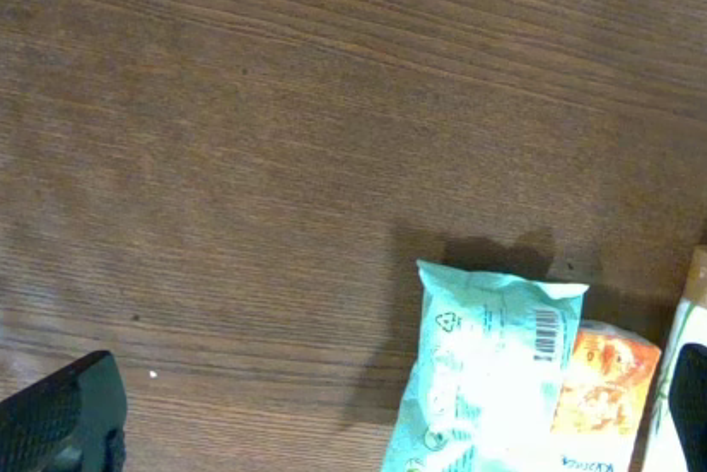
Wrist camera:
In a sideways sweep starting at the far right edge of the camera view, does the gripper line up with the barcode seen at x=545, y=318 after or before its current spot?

before

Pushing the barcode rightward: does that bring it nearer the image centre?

no

